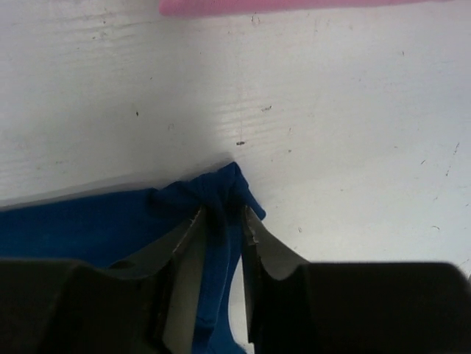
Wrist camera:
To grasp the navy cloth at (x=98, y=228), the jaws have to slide left.
